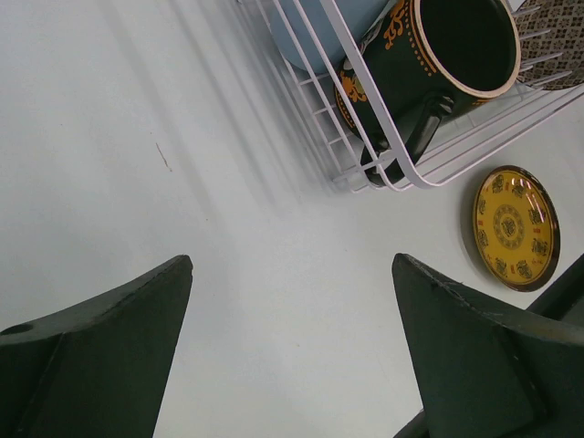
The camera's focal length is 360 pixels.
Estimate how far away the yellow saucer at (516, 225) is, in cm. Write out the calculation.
Actual size: about 14.8 cm
Opposite edges: (504, 167), (528, 291)
Size in pixels = sqrt((528 - 504)^2 + (291 - 167)^2) = 126 px
Depth = focal length * actual size / size in pixels = 360 * 14.8 / 126 = 42.3 cm
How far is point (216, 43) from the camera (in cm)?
30.7
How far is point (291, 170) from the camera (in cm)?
32.2
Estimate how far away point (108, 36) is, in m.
0.271
